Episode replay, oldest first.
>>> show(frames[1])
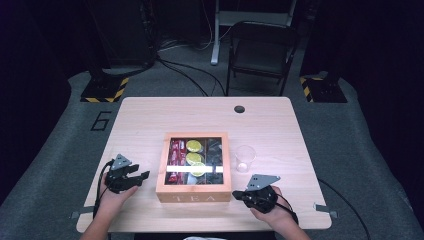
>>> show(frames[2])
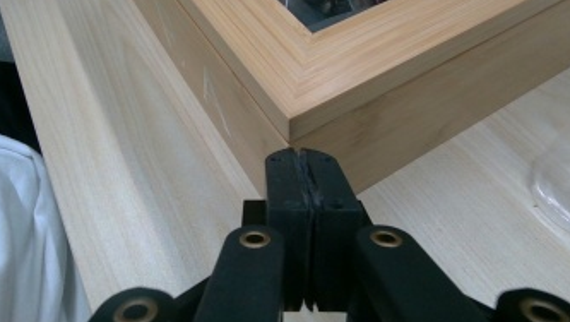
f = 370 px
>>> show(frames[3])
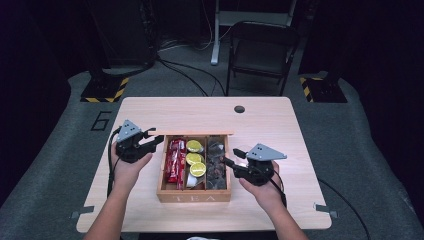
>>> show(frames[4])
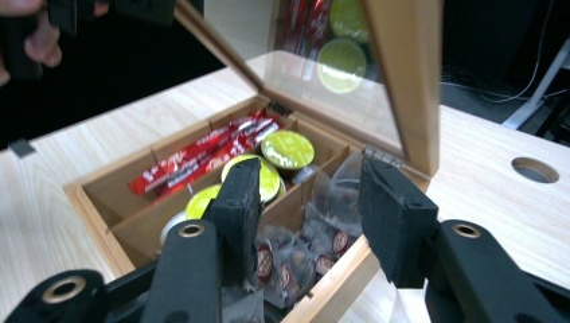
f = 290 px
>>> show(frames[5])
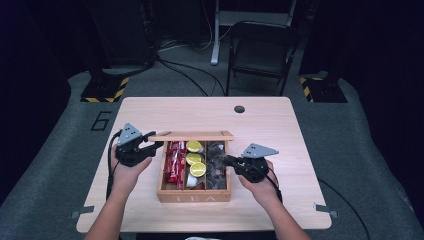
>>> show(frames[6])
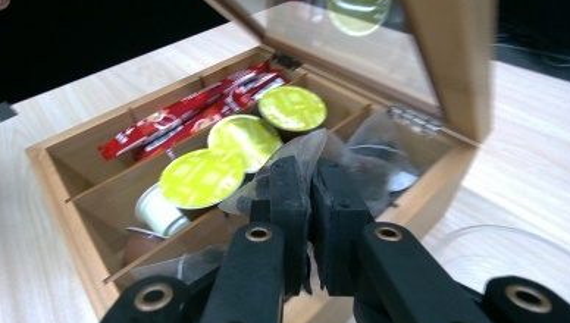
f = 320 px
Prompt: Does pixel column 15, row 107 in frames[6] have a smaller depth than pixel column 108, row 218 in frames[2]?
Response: no

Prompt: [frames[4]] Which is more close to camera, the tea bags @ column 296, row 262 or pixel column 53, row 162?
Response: the tea bags @ column 296, row 262

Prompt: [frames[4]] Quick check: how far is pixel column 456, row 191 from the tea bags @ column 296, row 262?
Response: around 236mm

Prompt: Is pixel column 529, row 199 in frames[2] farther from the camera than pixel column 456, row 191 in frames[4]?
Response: no

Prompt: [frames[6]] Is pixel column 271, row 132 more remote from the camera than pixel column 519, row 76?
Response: no

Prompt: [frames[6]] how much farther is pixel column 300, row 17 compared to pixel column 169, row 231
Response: around 40mm

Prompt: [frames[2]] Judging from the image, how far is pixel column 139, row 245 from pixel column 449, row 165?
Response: around 156mm

